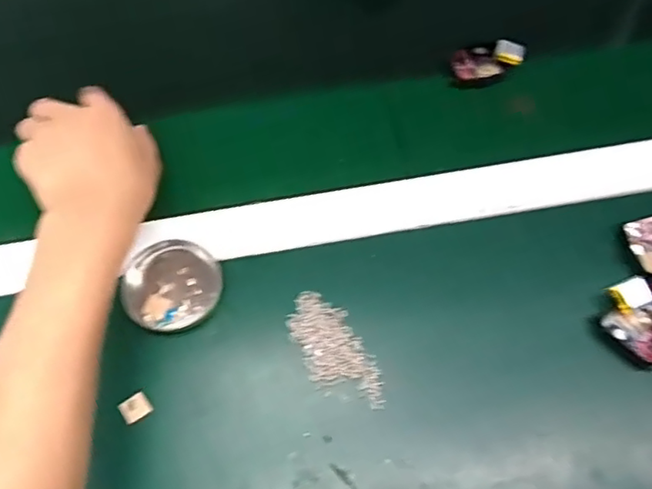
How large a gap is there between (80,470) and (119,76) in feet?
1.698

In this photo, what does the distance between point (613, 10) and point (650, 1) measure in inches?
4.35

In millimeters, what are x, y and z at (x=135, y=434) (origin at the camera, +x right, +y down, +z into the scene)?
(-131, 131, 416)

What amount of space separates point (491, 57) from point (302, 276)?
244mm

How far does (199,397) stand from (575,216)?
291mm

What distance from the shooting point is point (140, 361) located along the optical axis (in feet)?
1.395

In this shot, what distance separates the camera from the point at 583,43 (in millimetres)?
1141

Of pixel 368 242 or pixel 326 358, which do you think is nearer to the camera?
pixel 326 358

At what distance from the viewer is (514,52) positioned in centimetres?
52.1

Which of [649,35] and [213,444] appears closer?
[213,444]

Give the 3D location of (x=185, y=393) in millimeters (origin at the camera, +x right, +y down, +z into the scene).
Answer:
(-97, 103, 420)

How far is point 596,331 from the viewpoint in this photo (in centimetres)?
41.0

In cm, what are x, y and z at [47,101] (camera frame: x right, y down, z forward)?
(-20.0, -10.2, 44.0)

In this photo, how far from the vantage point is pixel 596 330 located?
1.346ft

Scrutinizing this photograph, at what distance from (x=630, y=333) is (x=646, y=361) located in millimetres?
20

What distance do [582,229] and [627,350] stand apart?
0.089 meters

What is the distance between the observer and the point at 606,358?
420 millimetres

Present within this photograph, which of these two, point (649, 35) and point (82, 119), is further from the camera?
point (649, 35)

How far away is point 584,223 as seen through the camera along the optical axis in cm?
43.7

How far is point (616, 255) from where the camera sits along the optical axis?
1.421 feet

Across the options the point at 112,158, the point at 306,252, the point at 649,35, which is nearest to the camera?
the point at 112,158

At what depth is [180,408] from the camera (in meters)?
0.419

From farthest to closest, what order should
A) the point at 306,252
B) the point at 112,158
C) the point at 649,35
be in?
the point at 649,35 > the point at 306,252 > the point at 112,158
